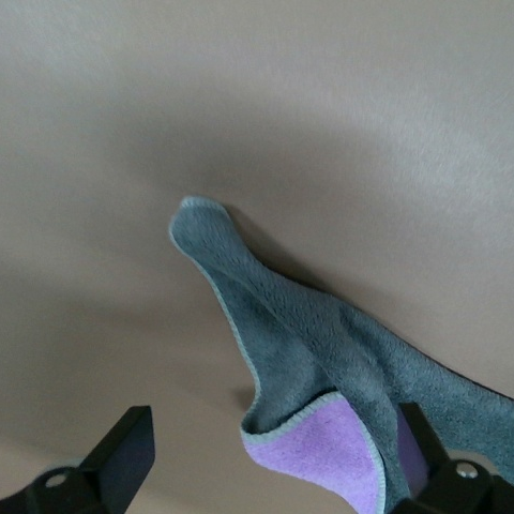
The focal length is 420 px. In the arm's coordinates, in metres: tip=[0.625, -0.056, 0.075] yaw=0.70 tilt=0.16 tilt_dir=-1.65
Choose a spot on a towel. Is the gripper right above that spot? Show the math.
Towel: at (334, 374)
Going straight down, the gripper lands at: (296, 342)
Gap right in the image ≈ 0.021 m
Gap up in the image ≈ -0.014 m
Image right, in the arm's axes = (cos(yaw), sin(yaw)) = (cos(0.70), sin(0.70)) = (0.765, 0.644)
Image up, in the arm's axes = (-sin(yaw), cos(yaw)) = (-0.644, 0.765)
Move = gap right * image right + gap up * image up = 0.021 * (0.765, 0.644) + (-0.014) * (-0.644, 0.765) = (0.025, 0.003) m
New position = tip + move = (0.625, -0.056) + (0.025, 0.003) = (0.650, -0.053) m
Distance to move = sqrt(0.025^2 + 0.003^2) = 0.025 m
Lined up (within 0.02 m)? 0.025 >= 0.02, so no
